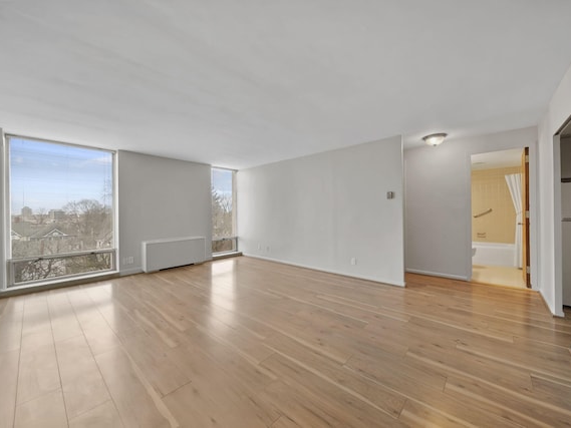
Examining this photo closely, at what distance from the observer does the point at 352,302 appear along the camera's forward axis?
311cm

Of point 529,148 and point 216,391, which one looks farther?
point 529,148

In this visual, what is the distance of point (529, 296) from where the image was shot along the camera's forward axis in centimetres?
308

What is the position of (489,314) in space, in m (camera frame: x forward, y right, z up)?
(2.60, 2.42, -1.19)

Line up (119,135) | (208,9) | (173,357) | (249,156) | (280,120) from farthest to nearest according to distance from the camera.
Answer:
(249,156) > (119,135) > (280,120) > (173,357) > (208,9)

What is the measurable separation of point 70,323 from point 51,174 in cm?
277

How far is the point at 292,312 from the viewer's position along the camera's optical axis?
285 centimetres

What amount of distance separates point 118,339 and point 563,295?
508 cm

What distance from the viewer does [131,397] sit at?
62.6 inches

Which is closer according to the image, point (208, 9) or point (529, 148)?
point (208, 9)

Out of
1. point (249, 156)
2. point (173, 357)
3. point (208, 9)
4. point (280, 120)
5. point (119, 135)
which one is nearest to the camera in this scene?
point (208, 9)

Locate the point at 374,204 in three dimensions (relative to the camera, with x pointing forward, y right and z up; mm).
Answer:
(4025, 1613, 162)

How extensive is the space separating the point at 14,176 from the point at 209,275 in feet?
11.0

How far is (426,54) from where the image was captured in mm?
1763

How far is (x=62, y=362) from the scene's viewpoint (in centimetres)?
201

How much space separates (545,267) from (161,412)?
14.7 feet

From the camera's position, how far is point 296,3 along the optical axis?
1355mm

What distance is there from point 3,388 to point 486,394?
11.0 feet

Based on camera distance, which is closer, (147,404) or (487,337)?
(147,404)

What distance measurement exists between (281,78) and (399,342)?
8.86ft

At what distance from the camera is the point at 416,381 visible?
1.61 m

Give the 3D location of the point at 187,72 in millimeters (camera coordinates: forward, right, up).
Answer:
(2059, -852, 1241)

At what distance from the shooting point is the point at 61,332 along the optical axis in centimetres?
253
